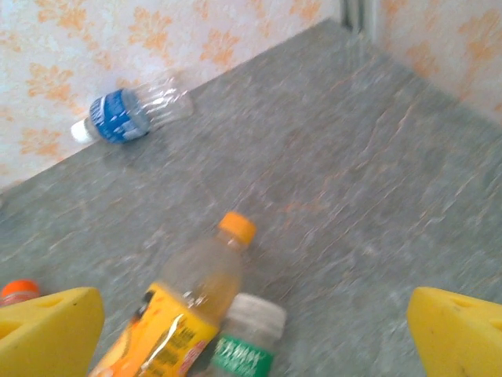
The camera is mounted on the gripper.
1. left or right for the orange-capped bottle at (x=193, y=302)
Confirmed: left.
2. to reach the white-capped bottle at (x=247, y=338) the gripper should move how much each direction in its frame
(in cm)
Approximately 0 cm to the left, 10 cm down and 7 cm forward.
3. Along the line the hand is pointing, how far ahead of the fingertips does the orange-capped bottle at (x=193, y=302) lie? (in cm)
9 cm or so.
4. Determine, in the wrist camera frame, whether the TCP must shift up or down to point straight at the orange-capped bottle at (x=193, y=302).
Go down.
